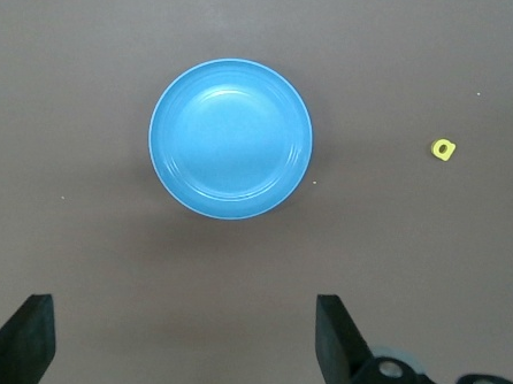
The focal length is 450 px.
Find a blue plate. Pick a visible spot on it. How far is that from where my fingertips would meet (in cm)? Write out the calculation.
Where the fingertips would meet: at (186, 304), depth ~ 16.4 cm
Blue plate: at (229, 128), depth ~ 55.9 cm
Forward = object depth - fingertip depth = 55.9 - 16.4 = 39.5 cm
Right of the fingertips ~ 3.0 cm
Down from the fingertips ~ -7.2 cm
Straight-line distance = sqrt(forward**2 + right**2 + down**2) = sqrt(39.5**2 + 3.0**2 + (-7.2)**2) = 40.3 cm
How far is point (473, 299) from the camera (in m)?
0.589
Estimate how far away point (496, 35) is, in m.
0.543
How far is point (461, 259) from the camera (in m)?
0.582
